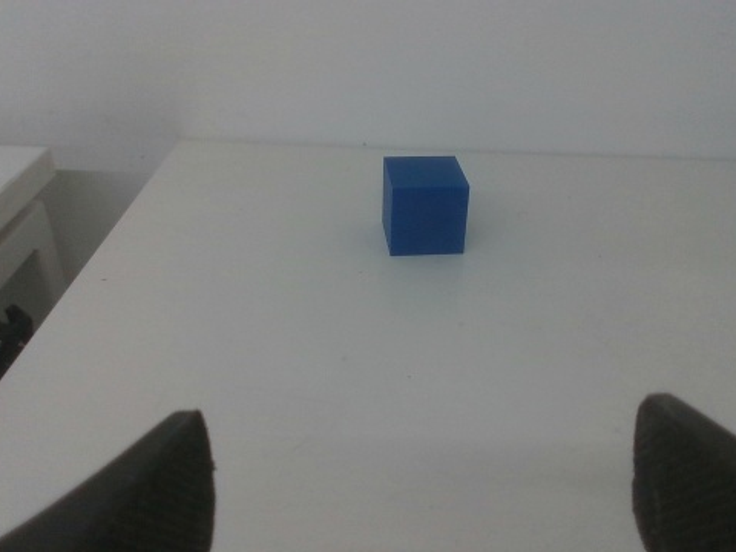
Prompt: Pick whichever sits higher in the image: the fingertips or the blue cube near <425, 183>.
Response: The blue cube near <425, 183>.

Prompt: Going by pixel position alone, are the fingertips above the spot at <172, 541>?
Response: Yes.

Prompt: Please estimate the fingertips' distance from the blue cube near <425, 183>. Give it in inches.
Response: 13.4 inches.

